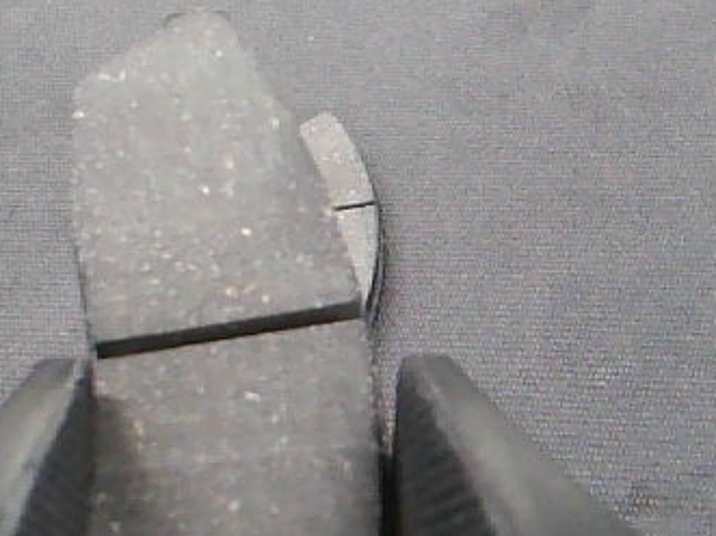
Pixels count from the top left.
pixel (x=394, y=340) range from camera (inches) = 14.2
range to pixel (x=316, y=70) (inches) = 17.3
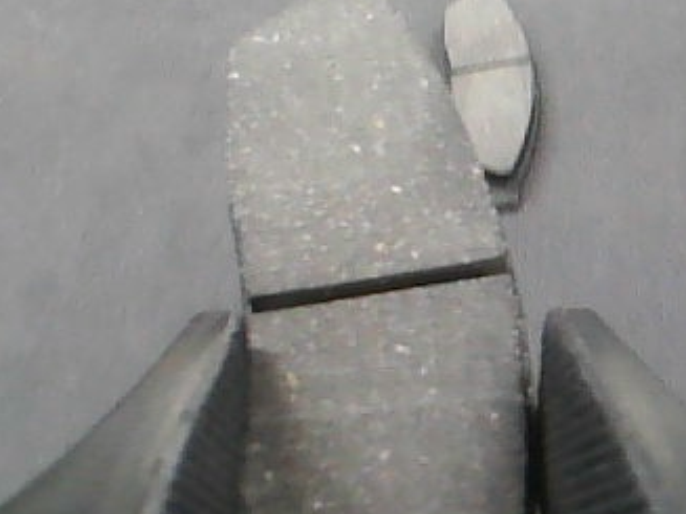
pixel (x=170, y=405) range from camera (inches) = 4.0
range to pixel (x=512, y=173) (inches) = 15.2
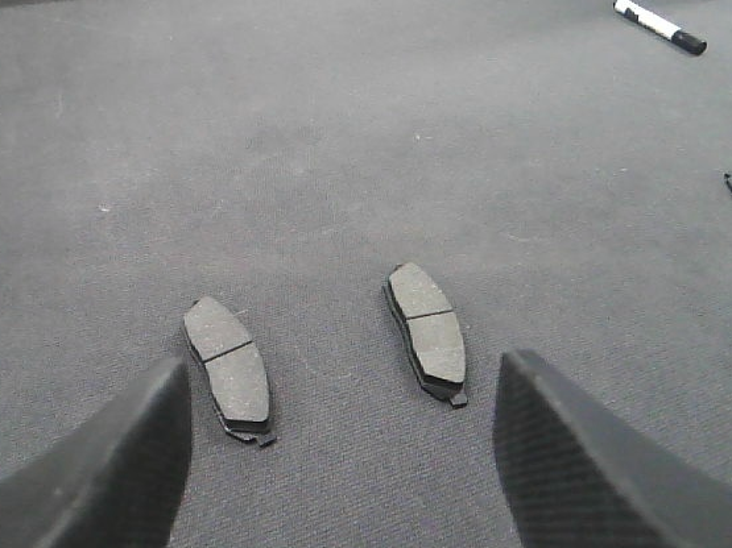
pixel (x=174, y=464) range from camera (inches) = 4.3
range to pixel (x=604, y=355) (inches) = 16.8
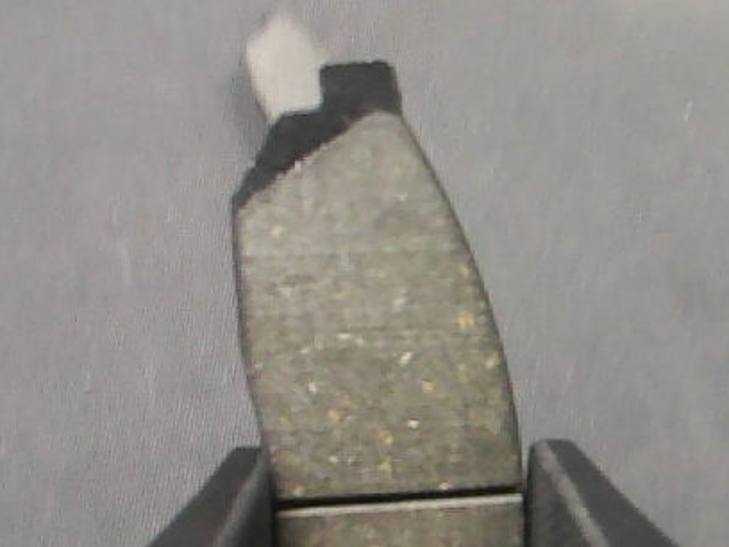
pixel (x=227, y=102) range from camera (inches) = 14.5
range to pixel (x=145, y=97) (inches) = 14.6
